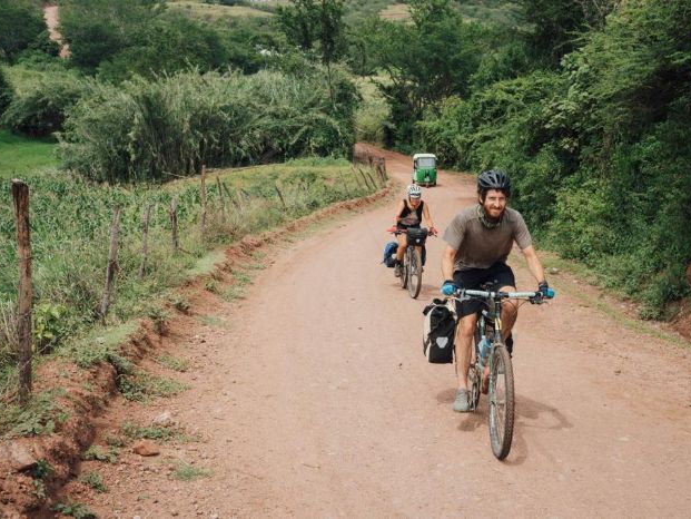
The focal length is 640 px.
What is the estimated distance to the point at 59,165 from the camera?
39392mm

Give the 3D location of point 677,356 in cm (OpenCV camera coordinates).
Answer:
(454, 133, 864)

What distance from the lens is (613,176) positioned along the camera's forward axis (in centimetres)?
1433

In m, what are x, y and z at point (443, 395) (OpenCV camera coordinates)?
(1.05, 1.46, 6.82)

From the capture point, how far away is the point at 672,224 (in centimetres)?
1127

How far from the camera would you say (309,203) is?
76.9 feet

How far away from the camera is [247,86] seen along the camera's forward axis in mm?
40785

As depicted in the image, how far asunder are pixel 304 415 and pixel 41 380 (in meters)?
2.48

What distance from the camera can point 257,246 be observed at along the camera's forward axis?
16.2m

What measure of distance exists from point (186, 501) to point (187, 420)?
1.51m

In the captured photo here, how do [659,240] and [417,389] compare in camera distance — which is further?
[659,240]

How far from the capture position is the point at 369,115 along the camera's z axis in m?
61.1

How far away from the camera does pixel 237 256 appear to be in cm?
1442

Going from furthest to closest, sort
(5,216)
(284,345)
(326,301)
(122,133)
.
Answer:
(122,133), (5,216), (326,301), (284,345)

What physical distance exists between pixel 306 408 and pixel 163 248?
609 centimetres

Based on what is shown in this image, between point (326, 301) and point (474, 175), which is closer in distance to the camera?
point (326, 301)

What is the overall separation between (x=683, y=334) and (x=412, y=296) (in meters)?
4.37

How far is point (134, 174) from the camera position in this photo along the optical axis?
36.3m

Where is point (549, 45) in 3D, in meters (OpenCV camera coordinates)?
(8.66, -9.11, 26.95)

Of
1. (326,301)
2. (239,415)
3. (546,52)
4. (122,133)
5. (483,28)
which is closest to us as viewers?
(239,415)

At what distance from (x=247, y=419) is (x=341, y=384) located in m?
1.29

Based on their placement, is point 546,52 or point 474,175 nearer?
point 546,52

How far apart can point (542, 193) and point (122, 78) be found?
48688 mm
